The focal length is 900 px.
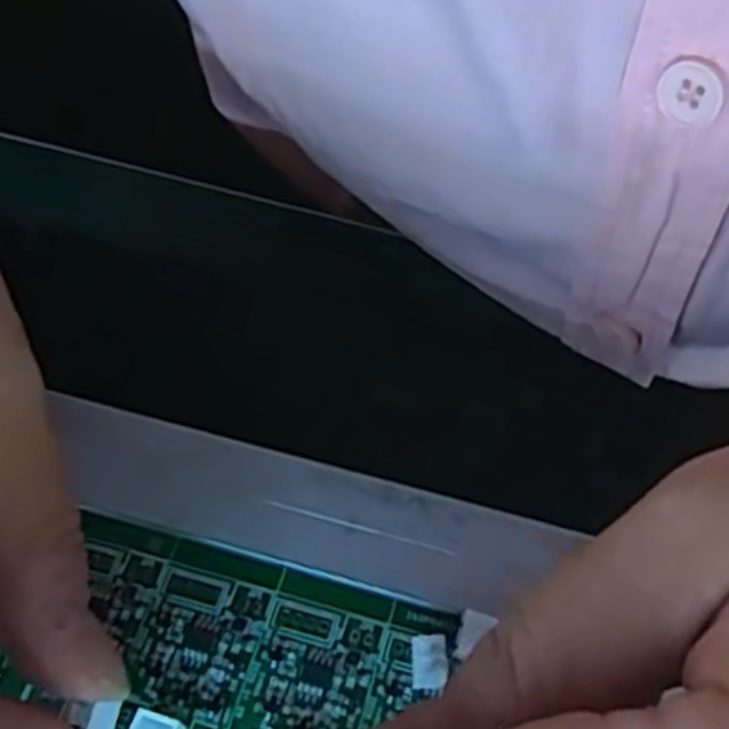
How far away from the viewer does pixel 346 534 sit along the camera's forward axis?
0.178m

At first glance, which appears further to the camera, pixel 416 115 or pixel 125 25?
pixel 125 25

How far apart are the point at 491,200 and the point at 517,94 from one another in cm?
3.3

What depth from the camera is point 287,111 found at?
0.220 metres

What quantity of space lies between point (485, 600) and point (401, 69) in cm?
11.0

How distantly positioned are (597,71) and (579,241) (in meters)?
0.041

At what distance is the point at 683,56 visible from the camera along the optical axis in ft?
0.526

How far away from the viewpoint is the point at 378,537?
0.582ft

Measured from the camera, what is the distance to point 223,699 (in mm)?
164

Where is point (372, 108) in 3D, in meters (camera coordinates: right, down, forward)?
(0.002, -0.058, 0.203)

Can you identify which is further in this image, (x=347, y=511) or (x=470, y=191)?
(x=470, y=191)

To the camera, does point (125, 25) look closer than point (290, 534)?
No

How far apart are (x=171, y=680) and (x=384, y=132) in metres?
0.124

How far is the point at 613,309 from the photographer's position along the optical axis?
212mm

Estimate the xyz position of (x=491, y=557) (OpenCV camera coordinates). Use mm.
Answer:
(24, 37, 172)

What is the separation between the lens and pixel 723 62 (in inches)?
6.22

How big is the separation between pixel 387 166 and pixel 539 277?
0.045 metres

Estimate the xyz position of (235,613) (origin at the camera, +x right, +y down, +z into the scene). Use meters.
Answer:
(-0.024, 0.047, 0.172)

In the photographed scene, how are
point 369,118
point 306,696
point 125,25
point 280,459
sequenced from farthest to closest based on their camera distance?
point 125,25 → point 369,118 → point 280,459 → point 306,696

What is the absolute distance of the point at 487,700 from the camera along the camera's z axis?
113mm

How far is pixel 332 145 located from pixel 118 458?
91mm

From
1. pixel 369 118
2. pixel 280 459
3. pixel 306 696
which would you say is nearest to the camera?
pixel 306 696

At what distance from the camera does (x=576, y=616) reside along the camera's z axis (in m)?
0.113
